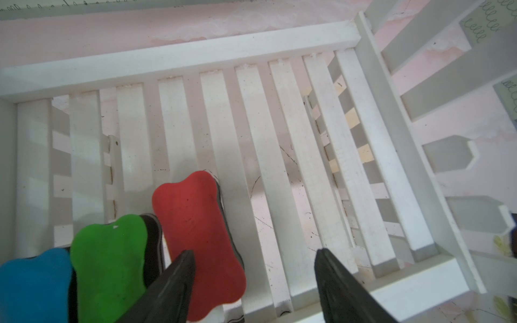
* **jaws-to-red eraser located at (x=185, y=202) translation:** Left 40mm / up 19mm / forward 20mm.
